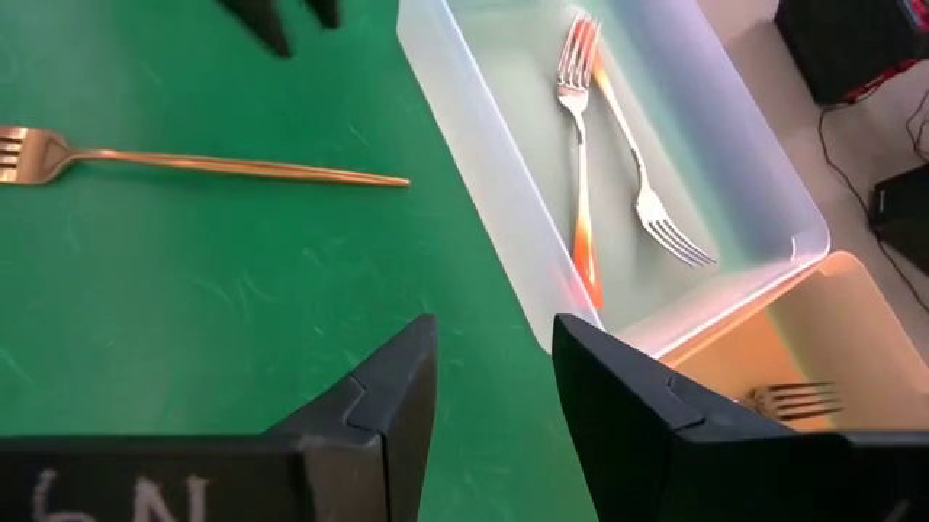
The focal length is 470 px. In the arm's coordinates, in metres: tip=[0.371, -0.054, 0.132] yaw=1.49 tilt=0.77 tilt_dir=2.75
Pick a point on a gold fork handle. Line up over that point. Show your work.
Gold fork handle: at (279, 171)
Going straight down, the gripper lands at: (401, 392)
Gap right in the image ~ -0.071 m
Gap up in the image ~ 0.108 m
Image right, in the arm's axes = (cos(yaw), sin(yaw)) = (cos(1.49), sin(1.49)) = (0.081, 0.997)
Image up, in the arm's axes = (-sin(yaw), cos(yaw)) = (-0.997, 0.081)
Move = gap right * image right + gap up * image up = -0.071 * (0.081, 0.997) + 0.108 * (-0.997, 0.081) = (-0.113, -0.062) m
Goal = tip + move = (0.371, -0.054) + (-0.113, -0.062) = (0.258, -0.116) m
Length of the move = sqrt((-0.113)**2 + (-0.062)**2) = 0.129 m
Already lined up (within 0.02 m)? 0.129 >= 0.02, so no
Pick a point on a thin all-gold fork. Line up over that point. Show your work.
Thin all-gold fork: at (37, 154)
Going straight down, the gripper lands at: (401, 392)
Gap right in the image ~ -0.171 m
Gap up in the image ~ 0.094 m
Image right, in the arm's axes = (cos(yaw), sin(yaw)) = (cos(1.49), sin(1.49)) = (0.081, 0.997)
Image up, in the arm's axes = (-sin(yaw), cos(yaw)) = (-0.997, 0.081)
Move = gap right * image right + gap up * image up = -0.171 * (0.081, 0.997) + 0.094 * (-0.997, 0.081) = (-0.108, -0.163) m
Goal = tip + move = (0.371, -0.054) + (-0.108, -0.163) = (0.263, -0.217) m
Length of the move = sqrt((-0.108)**2 + (-0.163)**2) = 0.196 m
Already lined up (within 0.02 m)? 0.196 >= 0.02, so no
